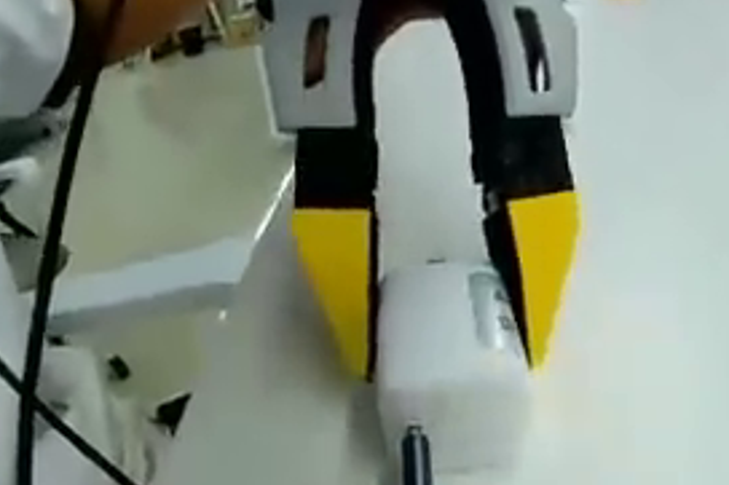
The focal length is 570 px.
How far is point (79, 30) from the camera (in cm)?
28.6
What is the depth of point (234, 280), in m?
0.363
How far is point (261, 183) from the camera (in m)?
2.032
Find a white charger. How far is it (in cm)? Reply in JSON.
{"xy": [451, 352], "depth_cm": 13.3}
